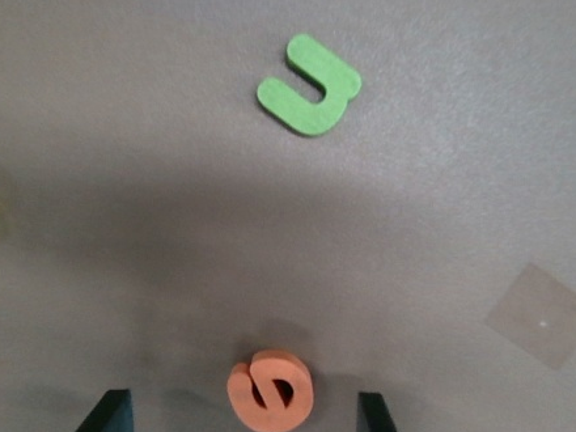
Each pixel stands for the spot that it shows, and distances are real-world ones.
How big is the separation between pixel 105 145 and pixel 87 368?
7.3 centimetres

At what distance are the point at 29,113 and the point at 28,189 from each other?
0.023 metres

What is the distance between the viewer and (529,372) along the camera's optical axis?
0.162 metres

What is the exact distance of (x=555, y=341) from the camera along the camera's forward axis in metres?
0.160

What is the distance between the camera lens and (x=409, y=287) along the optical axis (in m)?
0.159

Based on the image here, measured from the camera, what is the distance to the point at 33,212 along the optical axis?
0.157m

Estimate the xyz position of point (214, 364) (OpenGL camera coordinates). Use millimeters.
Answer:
(-24, -48, -163)

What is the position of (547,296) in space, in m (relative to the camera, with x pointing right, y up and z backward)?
(0.082, -0.025, -0.159)

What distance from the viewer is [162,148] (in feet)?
0.507

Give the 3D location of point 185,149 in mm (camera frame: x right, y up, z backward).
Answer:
(-31, 20, -154)

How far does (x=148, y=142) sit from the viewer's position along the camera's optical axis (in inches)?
6.07

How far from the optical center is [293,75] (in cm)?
15.1

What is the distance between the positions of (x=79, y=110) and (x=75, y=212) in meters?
0.031

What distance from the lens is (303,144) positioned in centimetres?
15.4

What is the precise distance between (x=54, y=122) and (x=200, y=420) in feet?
0.347

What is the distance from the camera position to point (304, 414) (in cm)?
15.8

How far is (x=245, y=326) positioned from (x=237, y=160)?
53 millimetres

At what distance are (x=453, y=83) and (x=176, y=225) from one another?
0.309 ft
